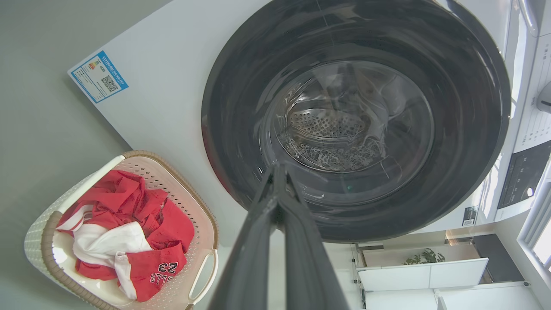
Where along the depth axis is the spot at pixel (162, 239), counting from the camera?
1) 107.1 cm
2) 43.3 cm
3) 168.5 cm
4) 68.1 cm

2)

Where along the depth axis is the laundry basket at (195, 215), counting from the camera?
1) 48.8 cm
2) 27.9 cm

1)

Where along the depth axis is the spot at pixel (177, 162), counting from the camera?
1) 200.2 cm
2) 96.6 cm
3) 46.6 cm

3)

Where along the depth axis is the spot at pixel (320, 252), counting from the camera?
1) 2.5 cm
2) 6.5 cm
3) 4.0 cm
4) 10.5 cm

2)

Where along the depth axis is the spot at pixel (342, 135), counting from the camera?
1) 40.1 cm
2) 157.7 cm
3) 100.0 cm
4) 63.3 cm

1)

